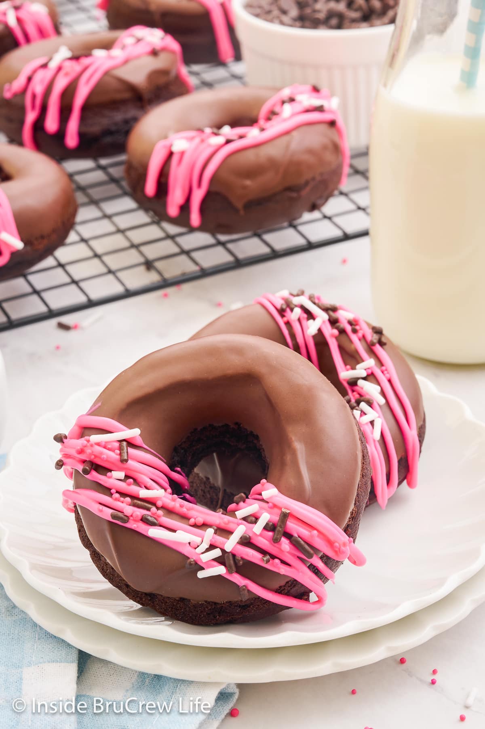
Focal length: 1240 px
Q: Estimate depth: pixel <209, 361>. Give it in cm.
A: about 34 cm
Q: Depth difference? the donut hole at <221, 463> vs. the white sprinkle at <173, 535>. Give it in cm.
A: about 5 cm
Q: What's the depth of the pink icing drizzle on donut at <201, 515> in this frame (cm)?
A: about 32 cm
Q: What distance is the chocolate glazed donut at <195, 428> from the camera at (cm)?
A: about 35 cm
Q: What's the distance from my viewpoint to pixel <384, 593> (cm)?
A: about 33 cm
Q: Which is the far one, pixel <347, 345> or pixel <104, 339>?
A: pixel <104, 339>
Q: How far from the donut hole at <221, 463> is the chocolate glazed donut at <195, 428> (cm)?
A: about 2 cm
